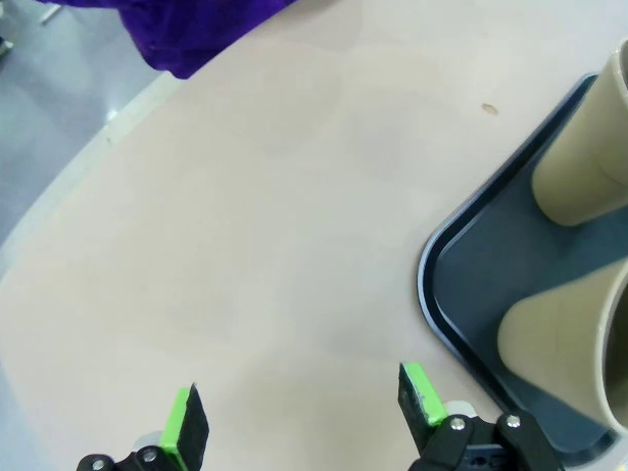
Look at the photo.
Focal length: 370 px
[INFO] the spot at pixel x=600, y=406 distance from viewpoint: 104 millimetres
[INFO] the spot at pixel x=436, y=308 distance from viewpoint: 263 millimetres
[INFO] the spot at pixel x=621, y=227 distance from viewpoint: 251 millimetres
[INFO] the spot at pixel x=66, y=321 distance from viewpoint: 301 millimetres
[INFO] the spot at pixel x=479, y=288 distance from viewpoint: 260 millimetres
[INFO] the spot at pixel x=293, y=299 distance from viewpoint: 280 millimetres
